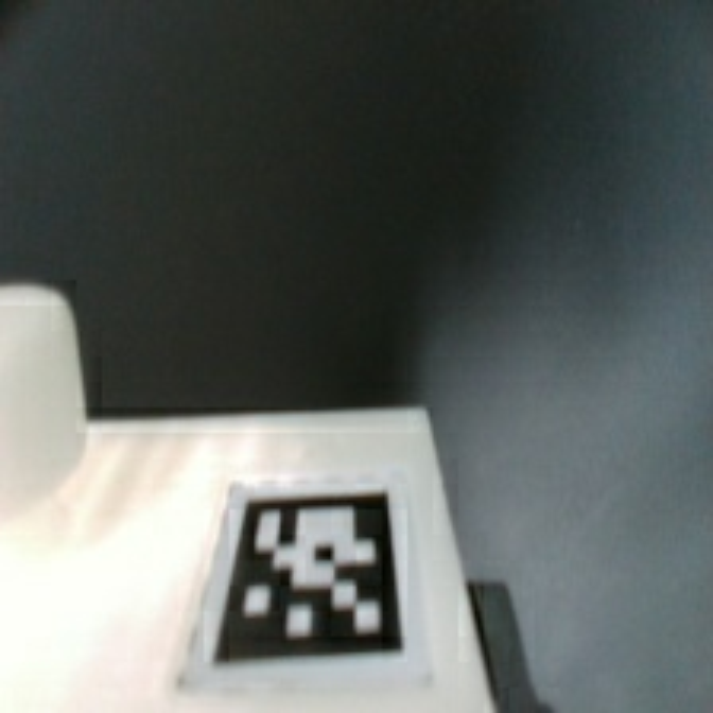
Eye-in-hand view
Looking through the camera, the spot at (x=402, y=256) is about 10.0cm away.
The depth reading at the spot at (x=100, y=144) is 9.6cm.
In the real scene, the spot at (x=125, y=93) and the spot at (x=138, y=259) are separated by 1.8cm, point to point.
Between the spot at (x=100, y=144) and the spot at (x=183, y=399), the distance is 3.2cm.
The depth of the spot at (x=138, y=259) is 10.0cm.
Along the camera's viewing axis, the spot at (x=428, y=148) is 9.7cm out.
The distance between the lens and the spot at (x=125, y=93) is 9.5cm.
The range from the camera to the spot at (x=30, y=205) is 9.8cm.
